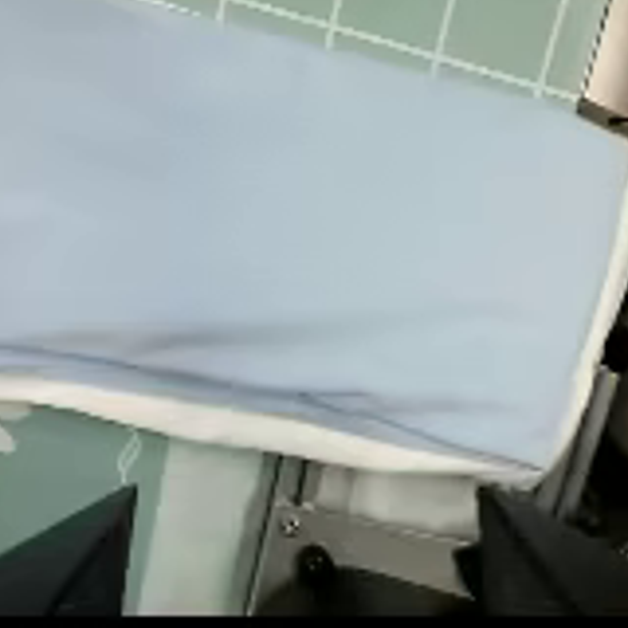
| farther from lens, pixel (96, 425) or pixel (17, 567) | pixel (96, 425) |
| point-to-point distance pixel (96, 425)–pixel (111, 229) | 109 millimeters |
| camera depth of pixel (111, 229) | 453 millimeters |
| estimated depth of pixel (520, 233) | 471 millimeters |
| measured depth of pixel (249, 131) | 455 millimeters |
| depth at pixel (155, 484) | 491 millimeters |
